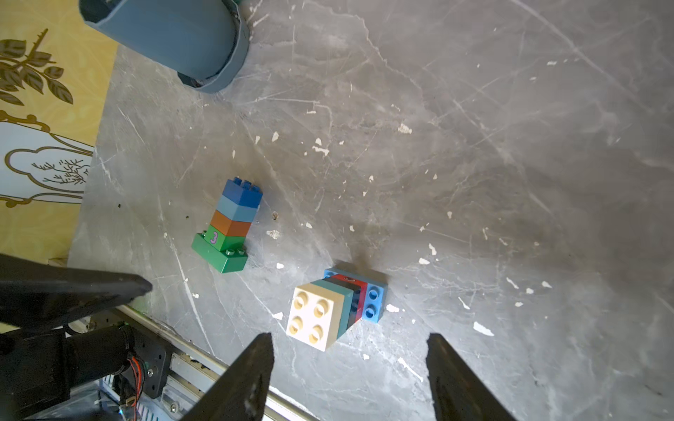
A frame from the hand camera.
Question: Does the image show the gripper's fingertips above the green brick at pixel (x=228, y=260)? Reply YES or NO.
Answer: NO.

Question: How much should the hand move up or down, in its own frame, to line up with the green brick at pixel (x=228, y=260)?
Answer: Down: 85 mm.

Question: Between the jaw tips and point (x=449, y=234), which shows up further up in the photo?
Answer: Point (x=449, y=234).

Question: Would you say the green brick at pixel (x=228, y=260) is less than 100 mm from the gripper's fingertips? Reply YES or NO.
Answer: NO.

